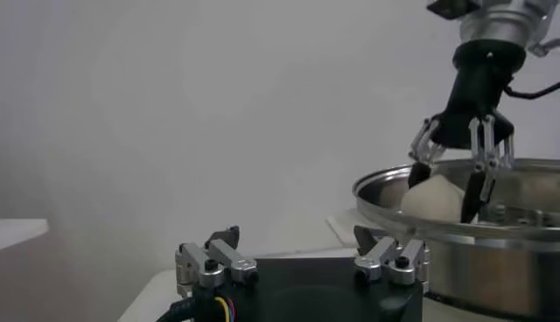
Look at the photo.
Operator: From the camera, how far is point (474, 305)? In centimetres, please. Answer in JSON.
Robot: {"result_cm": 22.8}
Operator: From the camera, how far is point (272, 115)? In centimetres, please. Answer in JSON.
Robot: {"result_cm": 65.2}
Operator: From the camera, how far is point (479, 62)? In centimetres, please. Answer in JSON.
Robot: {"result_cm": 31.5}
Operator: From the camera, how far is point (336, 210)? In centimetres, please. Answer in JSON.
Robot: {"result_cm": 69.3}
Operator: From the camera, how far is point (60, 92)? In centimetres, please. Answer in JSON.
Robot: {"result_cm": 62.7}
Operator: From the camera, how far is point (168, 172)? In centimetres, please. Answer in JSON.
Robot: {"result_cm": 66.4}
